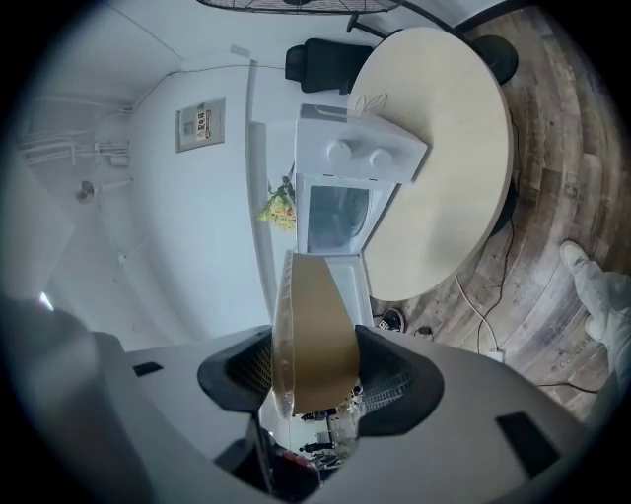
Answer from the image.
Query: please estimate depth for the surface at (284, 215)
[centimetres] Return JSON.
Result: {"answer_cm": 38.4}
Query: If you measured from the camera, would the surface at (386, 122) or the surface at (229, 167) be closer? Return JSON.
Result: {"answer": "surface at (386, 122)"}
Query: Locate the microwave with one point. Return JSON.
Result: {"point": [344, 191]}
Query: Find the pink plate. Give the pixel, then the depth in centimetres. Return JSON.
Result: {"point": null, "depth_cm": null}
